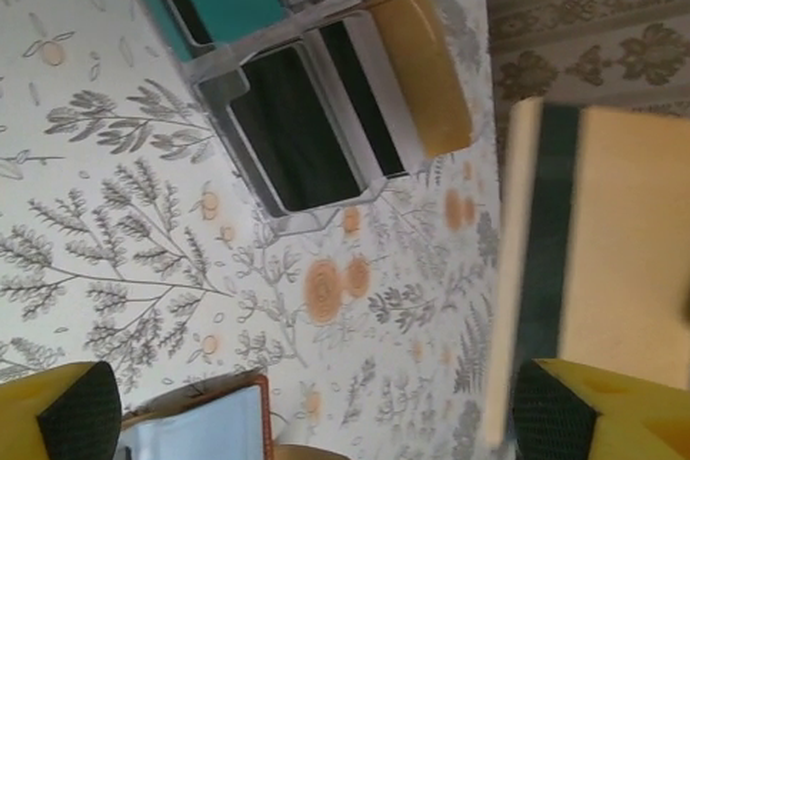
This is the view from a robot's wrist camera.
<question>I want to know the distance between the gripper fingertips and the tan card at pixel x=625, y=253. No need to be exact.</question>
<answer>4 inches in a straight line.</answer>
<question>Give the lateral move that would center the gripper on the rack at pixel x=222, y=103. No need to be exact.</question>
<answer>Around 2 inches to the left.</answer>
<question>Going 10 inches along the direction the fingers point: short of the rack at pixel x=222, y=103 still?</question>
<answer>no</answer>
